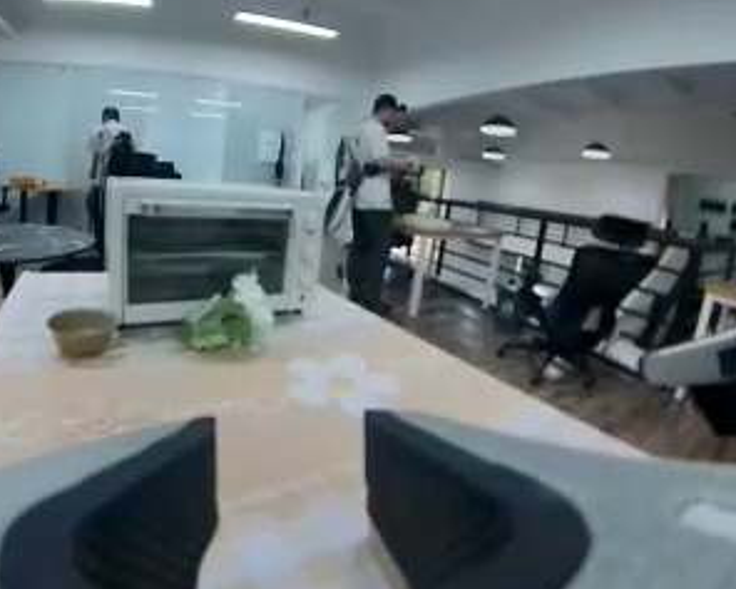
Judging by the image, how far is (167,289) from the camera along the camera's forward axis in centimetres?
60.7

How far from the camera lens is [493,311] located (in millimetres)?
3681

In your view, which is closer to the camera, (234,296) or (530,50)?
(234,296)

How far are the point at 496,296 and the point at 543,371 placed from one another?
4.374 feet

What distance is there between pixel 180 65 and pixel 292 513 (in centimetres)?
523.7

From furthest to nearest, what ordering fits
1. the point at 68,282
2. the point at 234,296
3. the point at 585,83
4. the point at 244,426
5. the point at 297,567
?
the point at 585,83
the point at 68,282
the point at 234,296
the point at 244,426
the point at 297,567

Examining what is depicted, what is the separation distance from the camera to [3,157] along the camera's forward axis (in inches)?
120.24

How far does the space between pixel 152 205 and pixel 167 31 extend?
4.96 m

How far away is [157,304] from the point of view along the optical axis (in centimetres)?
60.1

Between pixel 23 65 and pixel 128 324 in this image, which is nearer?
pixel 128 324

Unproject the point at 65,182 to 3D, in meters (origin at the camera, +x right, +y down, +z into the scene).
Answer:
(-3.728, -1.303, 3.554)

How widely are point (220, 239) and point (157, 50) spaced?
4.83 metres

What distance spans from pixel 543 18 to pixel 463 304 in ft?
9.06

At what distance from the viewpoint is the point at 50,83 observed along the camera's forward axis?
308.7cm

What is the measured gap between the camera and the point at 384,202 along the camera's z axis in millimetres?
2943

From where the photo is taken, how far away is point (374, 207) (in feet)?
9.62

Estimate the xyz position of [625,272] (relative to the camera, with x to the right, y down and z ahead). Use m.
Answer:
(1.392, -0.075, 1.933)

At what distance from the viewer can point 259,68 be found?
14.331 feet

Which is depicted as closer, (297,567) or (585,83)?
(297,567)

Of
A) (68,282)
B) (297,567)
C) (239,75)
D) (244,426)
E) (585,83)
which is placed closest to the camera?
(297,567)

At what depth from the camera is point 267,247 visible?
0.71 m

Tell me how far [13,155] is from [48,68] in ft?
4.04

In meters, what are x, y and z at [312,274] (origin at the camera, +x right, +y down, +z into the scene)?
(-0.115, -0.040, 0.782)
